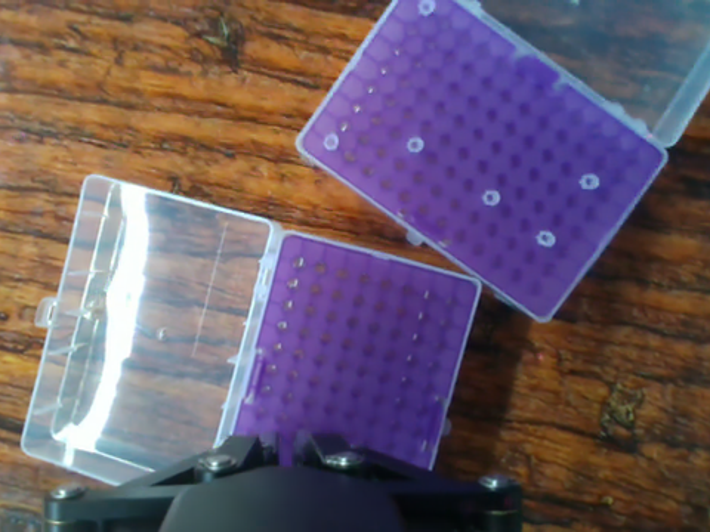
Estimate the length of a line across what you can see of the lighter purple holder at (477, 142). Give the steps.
Real size ≈ 12.1 cm
Opposite edges: (355, 56), (607, 242)
Size in pixels = √((607 − 355)² + (242 − 56)²) = 313 px
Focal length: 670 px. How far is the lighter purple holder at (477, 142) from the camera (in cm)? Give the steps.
Distance from the camera = focal length × real size ÷ size in pixels = 670 × 12.1 ÷ 313 = 25.9 cm
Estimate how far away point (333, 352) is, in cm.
26.4
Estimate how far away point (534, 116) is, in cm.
25.9
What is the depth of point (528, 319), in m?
0.31
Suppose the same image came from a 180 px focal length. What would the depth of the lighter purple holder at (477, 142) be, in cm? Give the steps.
Distance from the camera = focal length × real size ÷ size in pixels = 180 × 12.1 ÷ 313 = 7.0 cm
